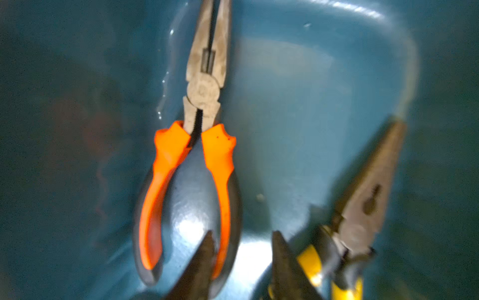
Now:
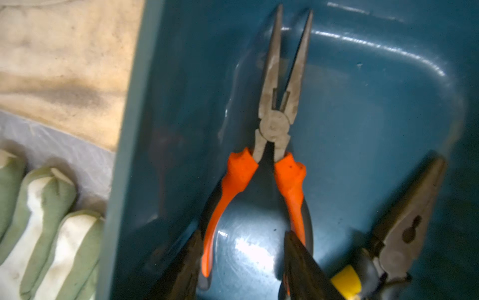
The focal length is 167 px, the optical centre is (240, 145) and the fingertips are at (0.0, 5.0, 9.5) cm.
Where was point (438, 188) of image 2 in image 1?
[398, 154]
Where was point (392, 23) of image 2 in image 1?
out of view
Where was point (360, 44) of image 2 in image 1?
[306, 2]
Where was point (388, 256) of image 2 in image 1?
[349, 230]
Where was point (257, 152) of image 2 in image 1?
[188, 122]
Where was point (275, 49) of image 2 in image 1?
[207, 3]
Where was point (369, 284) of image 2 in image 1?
[330, 262]
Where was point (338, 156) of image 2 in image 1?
[292, 128]
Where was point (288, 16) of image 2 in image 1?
out of view
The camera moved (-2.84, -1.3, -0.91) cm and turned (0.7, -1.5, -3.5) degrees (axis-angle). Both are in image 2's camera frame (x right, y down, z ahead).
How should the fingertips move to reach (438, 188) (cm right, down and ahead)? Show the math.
In image 1: (398, 154)
Lens distortion: small
With the camera's turn undone = (398, 154) rotated by (-0.7, 1.5, 3.5) degrees = (406, 166)
Parallax in x = 406 - 438 = -32 px
Pixels from centre = 406 - 240 = 166 px
Depth = (focal length * move right - pixels from centre * move ahead) / parallax = (167 * (-2.84) - 166 * (-0.91)) / (-32) = (-474.28 - (-151.06)) / (-32) = -323.22 / (-32) = 10.1 cm
Right of the camera = (x - centre x) * depth / focal length = (438 - 240) * 10.1 / 167 = 12.0 cm
Down from the camera = (y - centre y) * depth / focal length = (188 - 145) * 10.1 / 167 = 2.6 cm
Offset = (right, down, depth) - fingertips = (12.0, 2.6, 10.1) - (0.0, 5.0, 9.5) = (12.0, -2.4, 0.6) cm
Between the fingers? no
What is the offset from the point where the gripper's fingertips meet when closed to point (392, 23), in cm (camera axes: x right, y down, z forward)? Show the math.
In image 1: out of view, so can't triangulate
Depth by eye ~ 8.8 cm
Right of the camera ~ 8.0 cm
Down from the camera ~ -6.0 cm
Offset = (right, down, depth) - fingertips = (8.0, -6.0, 8.8) - (0.0, 5.0, 9.5) = (8.0, -11.0, -0.7) cm
Between the fingers? no
